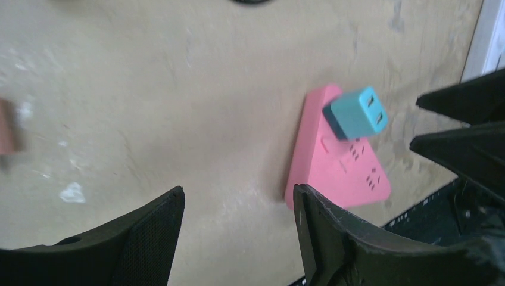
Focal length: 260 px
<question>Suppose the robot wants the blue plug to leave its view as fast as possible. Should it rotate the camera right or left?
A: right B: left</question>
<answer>B</answer>
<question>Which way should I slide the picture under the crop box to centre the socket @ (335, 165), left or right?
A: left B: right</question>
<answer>A</answer>
